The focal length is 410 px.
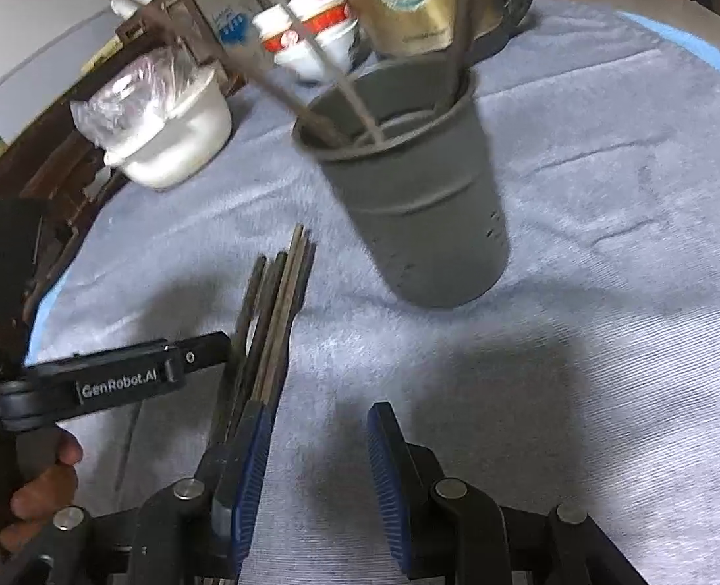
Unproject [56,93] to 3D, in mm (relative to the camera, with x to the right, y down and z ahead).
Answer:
(-1347, -939, 1294)

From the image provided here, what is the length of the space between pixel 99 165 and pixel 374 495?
665mm

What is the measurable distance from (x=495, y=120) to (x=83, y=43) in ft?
7.26

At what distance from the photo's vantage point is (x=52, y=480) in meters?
0.14

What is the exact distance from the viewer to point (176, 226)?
373mm

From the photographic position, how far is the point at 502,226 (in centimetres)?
17.9

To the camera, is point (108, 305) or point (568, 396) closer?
point (568, 396)

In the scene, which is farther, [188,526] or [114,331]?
[114,331]

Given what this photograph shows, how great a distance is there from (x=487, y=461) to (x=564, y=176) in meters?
0.17

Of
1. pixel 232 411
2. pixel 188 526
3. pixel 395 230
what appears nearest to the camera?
pixel 188 526

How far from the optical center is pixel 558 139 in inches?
9.24

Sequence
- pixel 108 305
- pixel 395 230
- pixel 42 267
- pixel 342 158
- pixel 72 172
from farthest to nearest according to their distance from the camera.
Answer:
pixel 72 172 > pixel 42 267 > pixel 108 305 > pixel 395 230 > pixel 342 158

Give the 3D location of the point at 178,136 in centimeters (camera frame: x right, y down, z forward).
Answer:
(-19.6, -17.6, 39.2)

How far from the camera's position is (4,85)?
1023 mm

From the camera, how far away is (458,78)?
0.446ft

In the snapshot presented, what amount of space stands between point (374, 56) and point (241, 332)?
0.39 m

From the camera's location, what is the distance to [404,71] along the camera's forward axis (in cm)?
16.8

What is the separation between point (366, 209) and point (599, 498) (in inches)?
5.67

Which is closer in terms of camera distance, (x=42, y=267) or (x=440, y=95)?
(x=440, y=95)

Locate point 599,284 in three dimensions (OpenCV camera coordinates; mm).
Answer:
(114, -5, 167)

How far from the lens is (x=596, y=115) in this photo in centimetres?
23.4

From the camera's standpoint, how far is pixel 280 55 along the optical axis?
1.325 ft

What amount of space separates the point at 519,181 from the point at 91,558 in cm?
25.9
